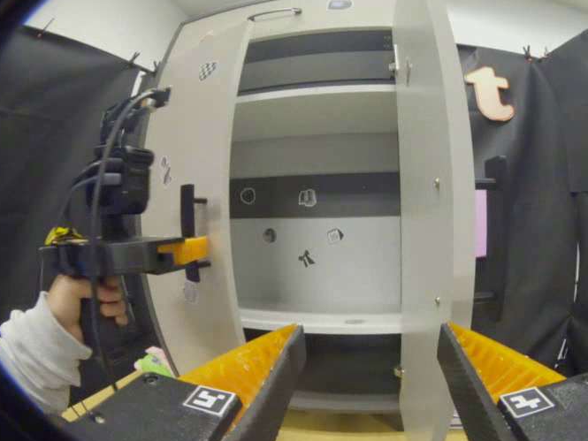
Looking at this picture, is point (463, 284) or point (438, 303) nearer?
point (463, 284)

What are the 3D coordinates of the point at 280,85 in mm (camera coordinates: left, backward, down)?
(58, -693, -411)

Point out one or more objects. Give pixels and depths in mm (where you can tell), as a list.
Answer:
- pale sleeve (34, 349)
- cabinet (324, 133): 665 mm

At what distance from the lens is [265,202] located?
0.780m

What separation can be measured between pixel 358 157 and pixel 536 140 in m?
0.739

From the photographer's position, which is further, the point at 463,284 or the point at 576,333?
the point at 576,333

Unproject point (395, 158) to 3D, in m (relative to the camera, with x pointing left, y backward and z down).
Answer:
(-0.248, -0.657, -0.177)

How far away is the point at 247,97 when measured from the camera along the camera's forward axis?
45.5 cm

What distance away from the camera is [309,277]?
758 mm

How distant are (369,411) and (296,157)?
72.8cm

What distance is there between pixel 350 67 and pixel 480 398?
0.706 m

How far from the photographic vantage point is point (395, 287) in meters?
0.687

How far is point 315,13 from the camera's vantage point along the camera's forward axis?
1.384 ft

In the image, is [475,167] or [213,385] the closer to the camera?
[213,385]

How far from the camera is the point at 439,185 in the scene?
0.575 feet

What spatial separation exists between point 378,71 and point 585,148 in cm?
81.7

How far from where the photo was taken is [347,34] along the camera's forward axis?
0.429 meters

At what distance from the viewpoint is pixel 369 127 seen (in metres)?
0.606
